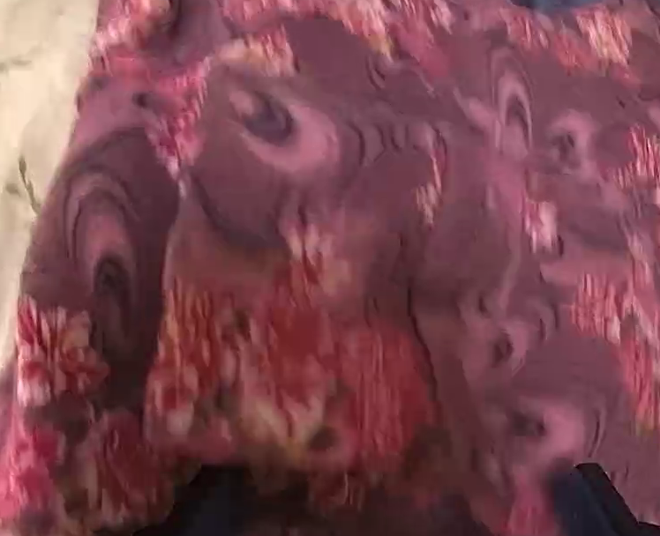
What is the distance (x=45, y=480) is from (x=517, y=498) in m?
0.110

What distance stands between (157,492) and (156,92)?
3.54 inches

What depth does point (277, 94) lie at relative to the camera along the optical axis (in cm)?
12.7

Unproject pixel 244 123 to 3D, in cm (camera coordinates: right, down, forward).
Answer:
(-2.0, -3.3, 12.1)

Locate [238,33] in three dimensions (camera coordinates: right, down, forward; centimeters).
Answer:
(-2.5, -6.1, 13.1)

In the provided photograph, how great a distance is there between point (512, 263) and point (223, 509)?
9.6cm

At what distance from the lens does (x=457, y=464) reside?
12.3cm

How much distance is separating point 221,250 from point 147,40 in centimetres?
6.5

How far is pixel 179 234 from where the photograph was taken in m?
0.109

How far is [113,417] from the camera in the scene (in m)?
0.094

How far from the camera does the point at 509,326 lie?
0.445 feet

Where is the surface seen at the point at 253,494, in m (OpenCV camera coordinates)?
(-0.017, 0.046, 0.106)

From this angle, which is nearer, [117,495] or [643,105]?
[117,495]

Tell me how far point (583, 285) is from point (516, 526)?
7.3cm

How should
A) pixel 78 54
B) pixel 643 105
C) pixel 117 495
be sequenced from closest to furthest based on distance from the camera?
pixel 117 495
pixel 78 54
pixel 643 105

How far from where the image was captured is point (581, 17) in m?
0.211

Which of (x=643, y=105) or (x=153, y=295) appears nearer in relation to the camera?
(x=153, y=295)

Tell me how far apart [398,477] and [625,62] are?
197 millimetres

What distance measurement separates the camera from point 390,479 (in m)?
0.117

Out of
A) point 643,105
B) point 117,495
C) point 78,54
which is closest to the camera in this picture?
point 117,495

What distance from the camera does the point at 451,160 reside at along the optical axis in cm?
14.4

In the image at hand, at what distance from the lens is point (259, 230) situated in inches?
4.52
